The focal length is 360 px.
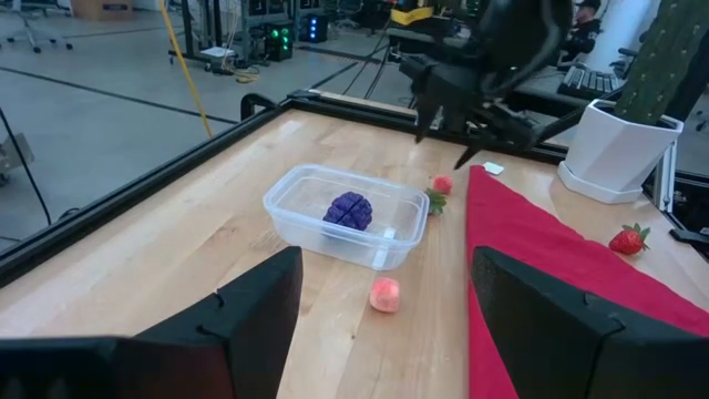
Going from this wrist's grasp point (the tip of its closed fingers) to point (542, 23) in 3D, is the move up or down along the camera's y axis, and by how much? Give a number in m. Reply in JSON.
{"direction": "up", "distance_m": 0.166}

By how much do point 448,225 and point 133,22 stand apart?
6437 millimetres

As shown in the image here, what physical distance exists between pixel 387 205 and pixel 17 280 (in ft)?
1.241

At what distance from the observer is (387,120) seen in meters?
0.767

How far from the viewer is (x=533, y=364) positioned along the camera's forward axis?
76mm

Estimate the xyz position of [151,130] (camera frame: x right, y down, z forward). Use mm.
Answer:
(-1552, -549, 2679)

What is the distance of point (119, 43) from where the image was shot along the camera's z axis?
449.8 centimetres

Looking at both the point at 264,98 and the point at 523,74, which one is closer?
the point at 523,74

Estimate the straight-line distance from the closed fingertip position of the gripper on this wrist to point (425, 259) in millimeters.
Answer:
308

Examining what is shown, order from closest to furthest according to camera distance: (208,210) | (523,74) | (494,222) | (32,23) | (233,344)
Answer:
(233,344) < (523,74) < (208,210) < (494,222) < (32,23)

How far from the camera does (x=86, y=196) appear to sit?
6.160 ft

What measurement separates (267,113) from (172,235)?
1.313 feet

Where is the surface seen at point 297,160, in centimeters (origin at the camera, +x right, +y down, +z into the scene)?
(-9.8, -7.0, 58.8)

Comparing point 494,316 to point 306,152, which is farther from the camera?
point 306,152

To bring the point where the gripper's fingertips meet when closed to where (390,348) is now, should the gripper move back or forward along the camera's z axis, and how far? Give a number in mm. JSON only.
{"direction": "forward", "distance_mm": 190}

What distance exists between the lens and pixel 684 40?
0.491 m

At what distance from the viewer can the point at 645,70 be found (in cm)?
52.9

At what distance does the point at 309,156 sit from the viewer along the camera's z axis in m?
0.602

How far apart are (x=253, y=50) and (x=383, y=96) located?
1.999 metres

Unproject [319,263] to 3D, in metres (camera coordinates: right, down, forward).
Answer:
(-0.040, 0.064, 0.381)

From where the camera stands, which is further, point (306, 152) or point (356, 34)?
point (356, 34)

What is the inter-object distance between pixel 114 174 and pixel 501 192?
226.3 centimetres

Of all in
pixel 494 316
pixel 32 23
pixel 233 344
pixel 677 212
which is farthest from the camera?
pixel 32 23

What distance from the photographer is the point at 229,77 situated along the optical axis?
3916 millimetres

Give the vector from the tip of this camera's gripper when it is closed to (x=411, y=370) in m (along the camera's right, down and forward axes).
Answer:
(0.033, 0.115, 0.176)

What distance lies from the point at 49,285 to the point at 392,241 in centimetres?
31.0

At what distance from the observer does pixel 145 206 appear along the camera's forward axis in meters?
0.426
